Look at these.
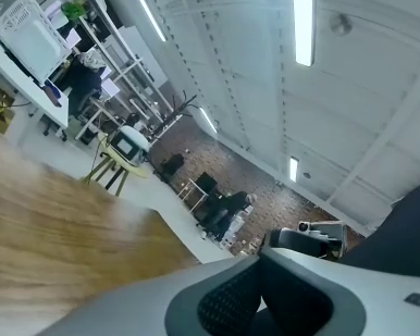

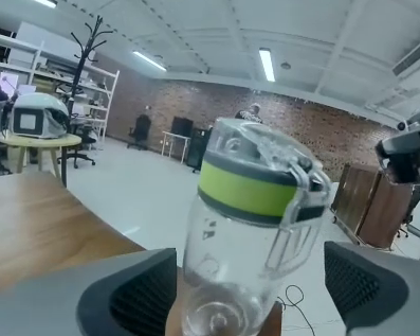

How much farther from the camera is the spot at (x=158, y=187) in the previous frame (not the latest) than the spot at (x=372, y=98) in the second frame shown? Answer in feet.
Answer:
8 feet.
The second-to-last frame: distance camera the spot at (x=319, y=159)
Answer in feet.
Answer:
10 feet.
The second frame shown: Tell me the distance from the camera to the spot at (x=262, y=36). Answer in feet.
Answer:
8 feet.
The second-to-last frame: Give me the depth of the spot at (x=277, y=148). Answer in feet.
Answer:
13 feet.
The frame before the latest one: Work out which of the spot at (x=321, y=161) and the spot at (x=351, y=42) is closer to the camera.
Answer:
The spot at (x=351, y=42).
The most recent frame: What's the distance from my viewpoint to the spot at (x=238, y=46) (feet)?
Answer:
9 feet.
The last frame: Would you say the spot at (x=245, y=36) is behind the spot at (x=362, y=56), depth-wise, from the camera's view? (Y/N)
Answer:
Y.
